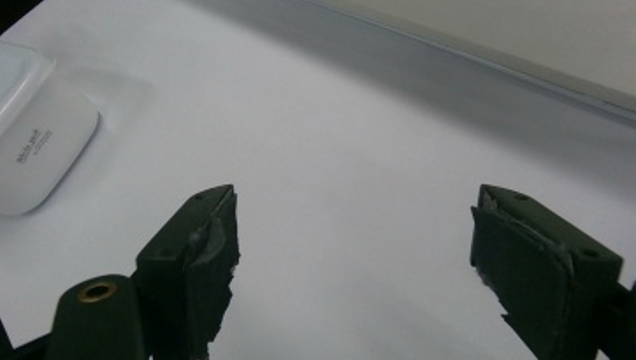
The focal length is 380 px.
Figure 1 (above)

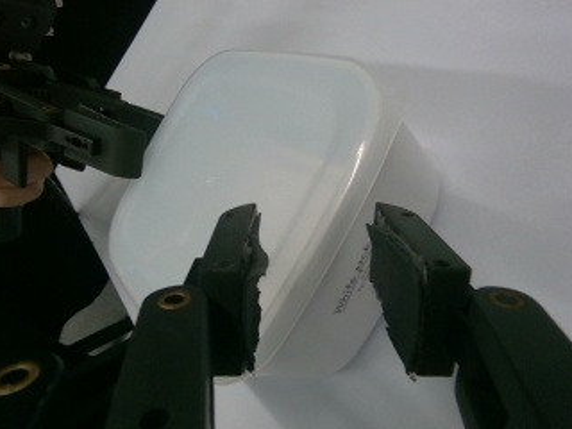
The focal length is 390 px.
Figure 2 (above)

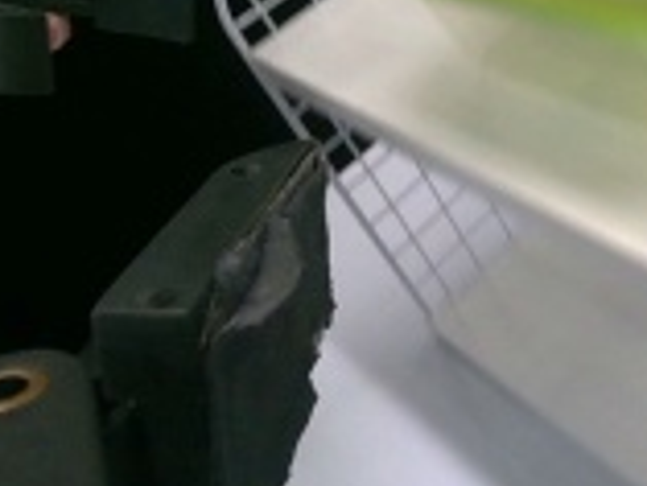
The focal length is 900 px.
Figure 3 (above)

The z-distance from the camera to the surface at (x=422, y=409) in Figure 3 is 48.5 centimetres.
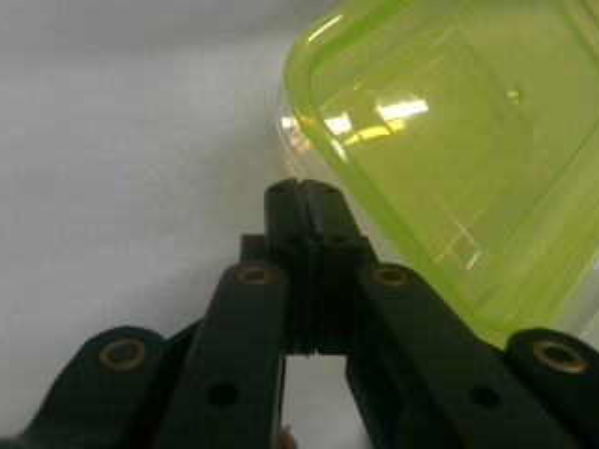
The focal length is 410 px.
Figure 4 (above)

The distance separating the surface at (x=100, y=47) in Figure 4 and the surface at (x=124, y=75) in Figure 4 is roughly 1.2 centimetres.
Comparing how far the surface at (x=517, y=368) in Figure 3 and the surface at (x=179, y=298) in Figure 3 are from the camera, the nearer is the surface at (x=179, y=298) in Figure 3.
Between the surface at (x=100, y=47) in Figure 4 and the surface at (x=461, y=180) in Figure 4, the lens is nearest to the surface at (x=100, y=47) in Figure 4.
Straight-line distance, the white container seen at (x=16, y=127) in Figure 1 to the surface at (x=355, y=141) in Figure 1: 22.0 centimetres.
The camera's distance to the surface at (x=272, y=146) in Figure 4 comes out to 14.9 centimetres.
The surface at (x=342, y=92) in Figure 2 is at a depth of 12.2 centimetres.
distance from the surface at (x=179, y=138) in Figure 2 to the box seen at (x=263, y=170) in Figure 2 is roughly 6.2 centimetres
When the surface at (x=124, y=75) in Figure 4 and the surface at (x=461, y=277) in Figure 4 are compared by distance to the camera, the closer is the surface at (x=124, y=75) in Figure 4.
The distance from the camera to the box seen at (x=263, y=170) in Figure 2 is 13.3 centimetres.
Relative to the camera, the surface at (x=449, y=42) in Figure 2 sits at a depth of 18.0 centimetres.
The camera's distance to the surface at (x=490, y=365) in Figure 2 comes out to 6.0 centimetres.
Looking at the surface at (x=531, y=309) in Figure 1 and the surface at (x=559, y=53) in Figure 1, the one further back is the surface at (x=559, y=53) in Figure 1.
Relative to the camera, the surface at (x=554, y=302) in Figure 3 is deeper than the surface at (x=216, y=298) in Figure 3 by 38.5 centimetres.
